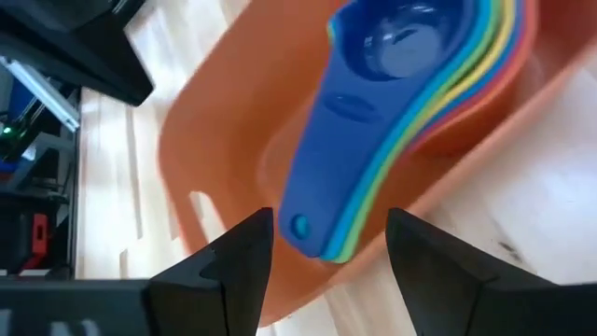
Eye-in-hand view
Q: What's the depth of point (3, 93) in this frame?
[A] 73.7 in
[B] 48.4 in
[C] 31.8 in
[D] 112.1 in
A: A
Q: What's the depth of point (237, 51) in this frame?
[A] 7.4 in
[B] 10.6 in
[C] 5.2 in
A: A
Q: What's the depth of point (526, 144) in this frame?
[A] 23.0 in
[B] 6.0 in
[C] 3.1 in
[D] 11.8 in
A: B
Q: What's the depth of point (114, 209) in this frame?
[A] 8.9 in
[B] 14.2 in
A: B
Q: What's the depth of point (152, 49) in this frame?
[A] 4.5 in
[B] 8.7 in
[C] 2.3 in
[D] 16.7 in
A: D
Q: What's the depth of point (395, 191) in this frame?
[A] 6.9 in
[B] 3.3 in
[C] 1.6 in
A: A
